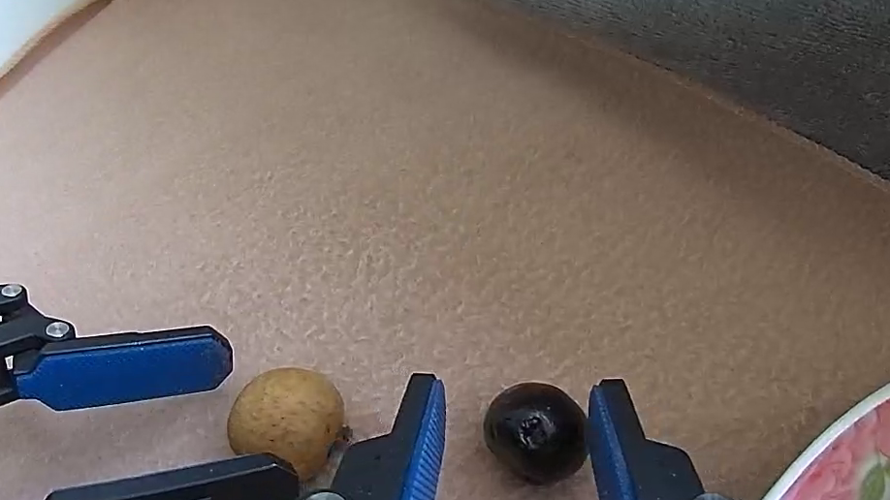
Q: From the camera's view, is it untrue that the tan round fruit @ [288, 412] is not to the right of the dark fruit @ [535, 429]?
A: no
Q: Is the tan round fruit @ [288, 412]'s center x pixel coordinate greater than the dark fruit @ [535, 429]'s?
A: no
